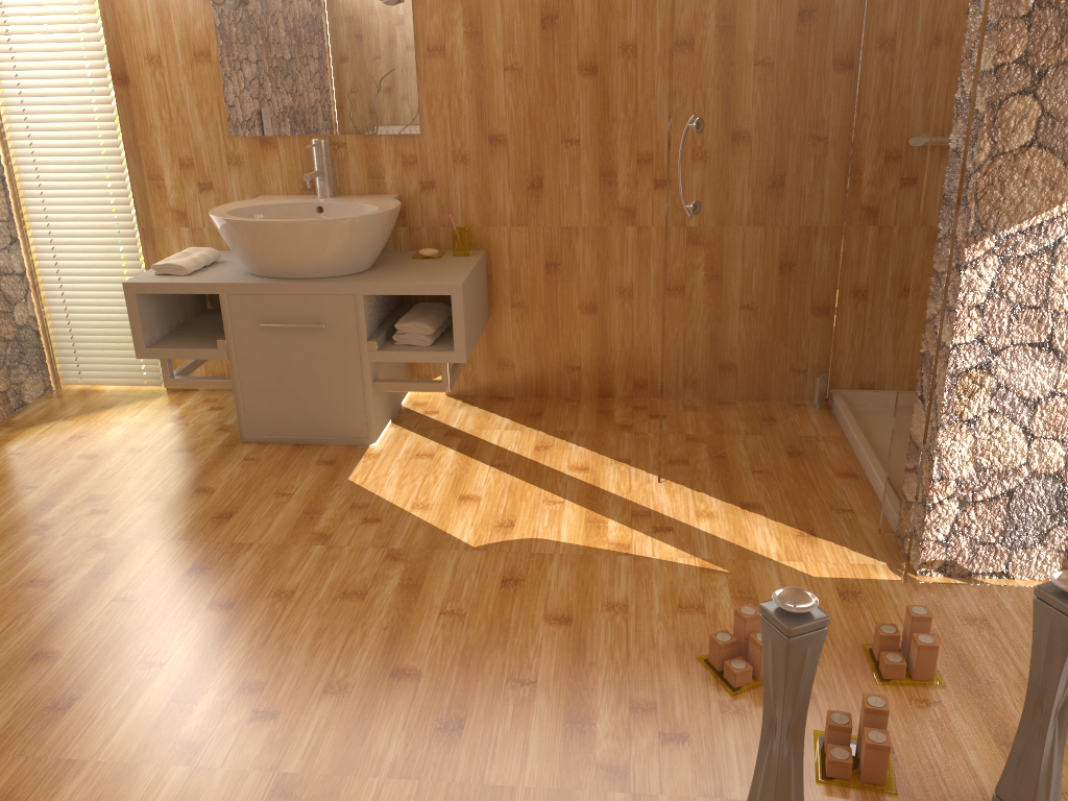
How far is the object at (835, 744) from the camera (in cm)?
171.8
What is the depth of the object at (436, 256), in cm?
331.5
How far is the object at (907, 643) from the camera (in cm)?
198.1
